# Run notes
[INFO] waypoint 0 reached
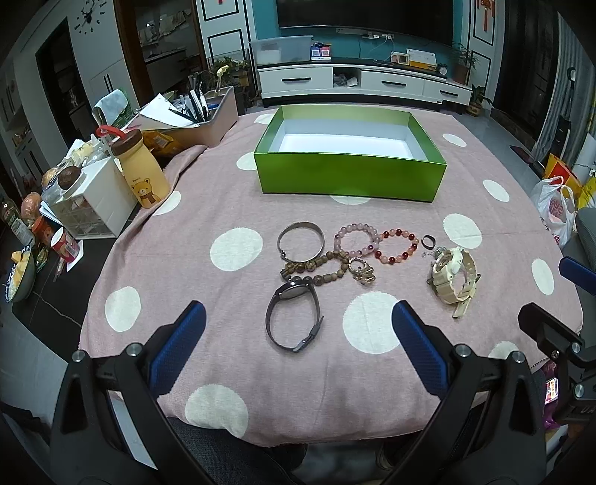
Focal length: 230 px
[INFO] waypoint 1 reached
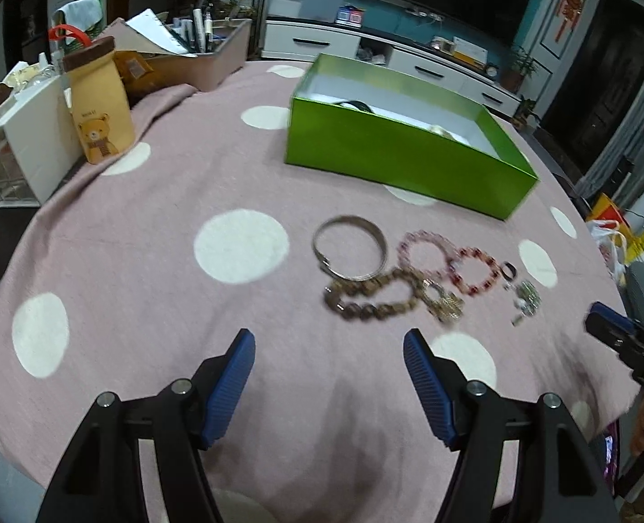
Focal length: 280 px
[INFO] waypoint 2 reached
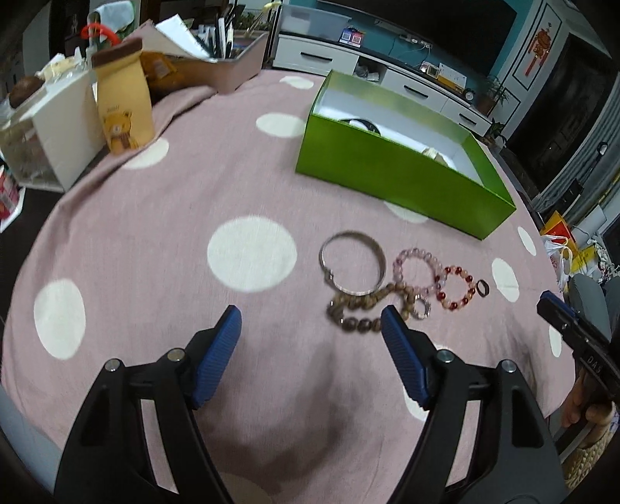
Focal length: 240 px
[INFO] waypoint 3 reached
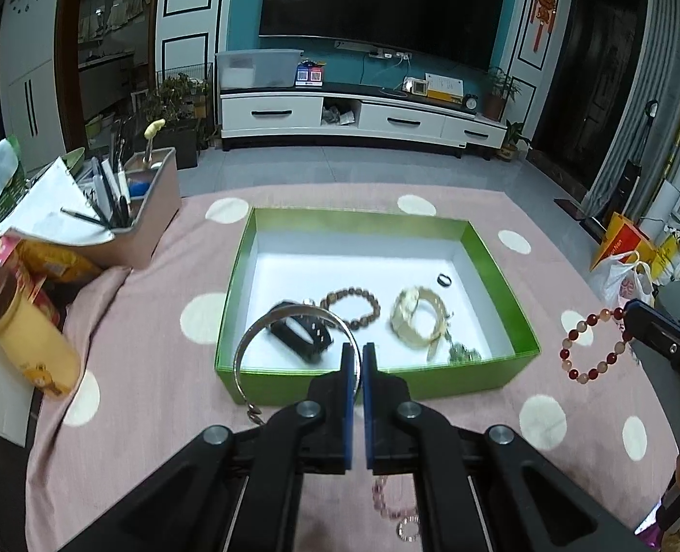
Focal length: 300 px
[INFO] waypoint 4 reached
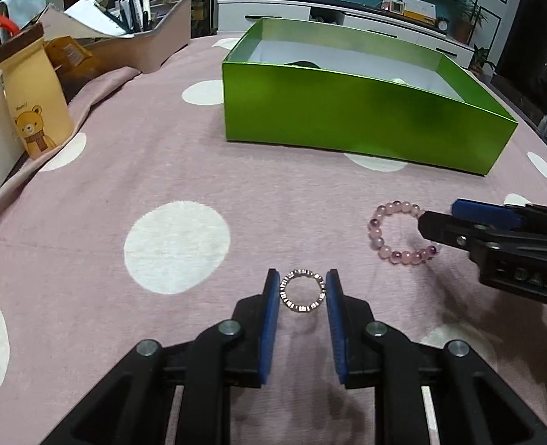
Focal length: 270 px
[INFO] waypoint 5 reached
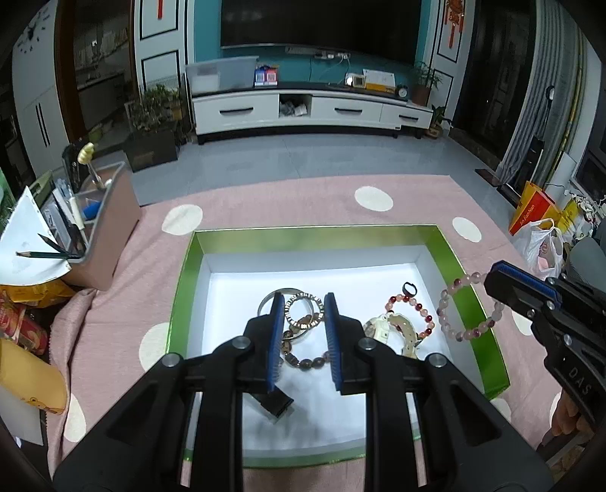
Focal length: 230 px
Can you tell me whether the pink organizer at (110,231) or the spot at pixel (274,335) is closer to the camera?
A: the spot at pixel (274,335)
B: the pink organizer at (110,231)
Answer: A
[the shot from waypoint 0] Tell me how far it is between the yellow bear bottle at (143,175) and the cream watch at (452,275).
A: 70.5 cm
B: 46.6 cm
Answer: B
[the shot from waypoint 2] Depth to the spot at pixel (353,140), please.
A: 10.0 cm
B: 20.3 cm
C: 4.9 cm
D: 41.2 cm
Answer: B
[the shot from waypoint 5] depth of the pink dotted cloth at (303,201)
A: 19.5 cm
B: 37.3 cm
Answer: B
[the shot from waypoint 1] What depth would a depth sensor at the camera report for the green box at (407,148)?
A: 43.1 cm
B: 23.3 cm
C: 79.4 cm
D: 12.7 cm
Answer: B
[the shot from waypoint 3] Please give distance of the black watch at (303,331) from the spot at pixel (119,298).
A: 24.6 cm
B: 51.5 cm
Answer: A
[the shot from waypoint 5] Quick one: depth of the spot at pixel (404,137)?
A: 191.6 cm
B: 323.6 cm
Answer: A
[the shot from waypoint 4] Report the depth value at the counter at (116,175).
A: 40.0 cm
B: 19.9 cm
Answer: B
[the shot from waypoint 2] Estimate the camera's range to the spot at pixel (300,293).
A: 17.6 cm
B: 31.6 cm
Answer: A
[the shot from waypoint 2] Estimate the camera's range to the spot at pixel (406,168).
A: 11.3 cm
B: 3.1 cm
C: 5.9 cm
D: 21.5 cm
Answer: D
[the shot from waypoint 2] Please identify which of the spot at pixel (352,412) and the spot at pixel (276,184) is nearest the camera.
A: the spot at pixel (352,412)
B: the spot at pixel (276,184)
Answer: A
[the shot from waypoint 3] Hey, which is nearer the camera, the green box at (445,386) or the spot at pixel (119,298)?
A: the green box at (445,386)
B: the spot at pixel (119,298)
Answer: A
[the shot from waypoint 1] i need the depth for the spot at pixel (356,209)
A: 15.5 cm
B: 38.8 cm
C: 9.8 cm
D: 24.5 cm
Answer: D
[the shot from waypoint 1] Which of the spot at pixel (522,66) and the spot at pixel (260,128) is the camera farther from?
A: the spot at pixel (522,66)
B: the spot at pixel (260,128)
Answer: A
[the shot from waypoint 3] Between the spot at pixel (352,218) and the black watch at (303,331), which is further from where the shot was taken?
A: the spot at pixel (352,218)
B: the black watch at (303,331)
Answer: A
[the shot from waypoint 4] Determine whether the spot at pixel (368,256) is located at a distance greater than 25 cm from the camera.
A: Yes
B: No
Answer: B
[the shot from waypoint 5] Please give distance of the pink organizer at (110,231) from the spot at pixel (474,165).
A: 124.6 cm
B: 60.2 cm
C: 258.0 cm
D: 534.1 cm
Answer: C
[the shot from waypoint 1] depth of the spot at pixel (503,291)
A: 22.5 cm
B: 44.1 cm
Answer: A
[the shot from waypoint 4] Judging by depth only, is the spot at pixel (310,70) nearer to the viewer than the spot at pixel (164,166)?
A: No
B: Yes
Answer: B
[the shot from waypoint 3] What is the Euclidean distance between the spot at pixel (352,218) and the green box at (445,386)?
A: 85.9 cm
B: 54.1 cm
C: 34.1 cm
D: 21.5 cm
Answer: D
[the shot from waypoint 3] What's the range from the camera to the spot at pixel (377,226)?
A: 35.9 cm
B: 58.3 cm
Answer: A
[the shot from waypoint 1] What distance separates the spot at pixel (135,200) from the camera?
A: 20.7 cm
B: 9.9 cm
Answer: A
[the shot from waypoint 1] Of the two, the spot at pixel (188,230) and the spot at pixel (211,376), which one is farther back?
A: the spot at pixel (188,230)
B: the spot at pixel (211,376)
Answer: A
